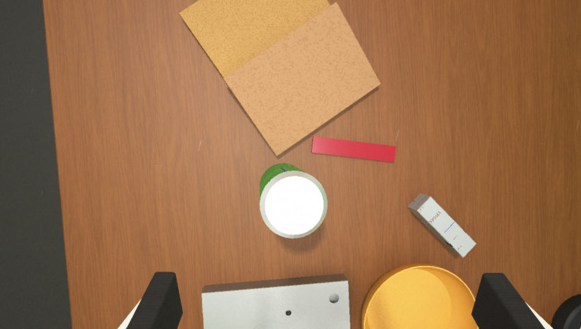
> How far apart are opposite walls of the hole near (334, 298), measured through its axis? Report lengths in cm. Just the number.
1.1
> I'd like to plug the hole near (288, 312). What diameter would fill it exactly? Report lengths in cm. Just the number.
0.6
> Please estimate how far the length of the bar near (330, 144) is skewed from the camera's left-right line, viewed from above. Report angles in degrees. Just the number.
7
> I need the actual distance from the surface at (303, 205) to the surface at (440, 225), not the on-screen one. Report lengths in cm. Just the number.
20.2
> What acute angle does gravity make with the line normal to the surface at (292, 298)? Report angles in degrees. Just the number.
0
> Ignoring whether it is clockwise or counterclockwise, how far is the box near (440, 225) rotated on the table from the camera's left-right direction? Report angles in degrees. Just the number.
45
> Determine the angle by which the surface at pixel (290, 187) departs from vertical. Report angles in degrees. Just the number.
90
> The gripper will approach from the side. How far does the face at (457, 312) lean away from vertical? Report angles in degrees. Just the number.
35
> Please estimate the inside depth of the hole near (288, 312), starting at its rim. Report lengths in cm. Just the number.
1.1
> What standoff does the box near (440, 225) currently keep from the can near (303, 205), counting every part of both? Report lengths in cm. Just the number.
12.3
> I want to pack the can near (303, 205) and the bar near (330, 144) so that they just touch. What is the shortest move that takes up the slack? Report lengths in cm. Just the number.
2.4
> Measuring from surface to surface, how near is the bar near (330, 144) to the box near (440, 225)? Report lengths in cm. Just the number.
5.0
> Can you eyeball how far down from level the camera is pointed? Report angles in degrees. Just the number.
84
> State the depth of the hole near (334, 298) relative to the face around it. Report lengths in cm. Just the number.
0.6
